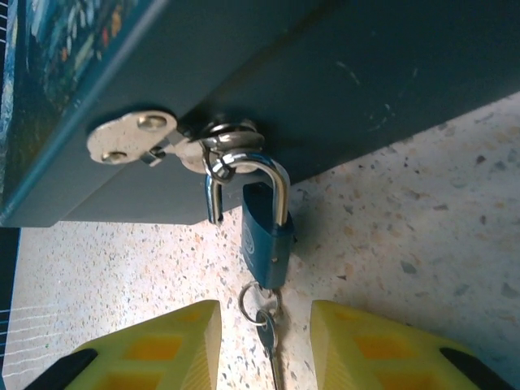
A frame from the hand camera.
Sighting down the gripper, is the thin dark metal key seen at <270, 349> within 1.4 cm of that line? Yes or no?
No.
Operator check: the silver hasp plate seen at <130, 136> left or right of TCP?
In this image, the silver hasp plate seen at <130, 136> sits on the gripper's left.
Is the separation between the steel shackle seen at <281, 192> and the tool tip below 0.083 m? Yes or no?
Yes.
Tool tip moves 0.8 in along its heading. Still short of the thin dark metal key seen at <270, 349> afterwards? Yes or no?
No.
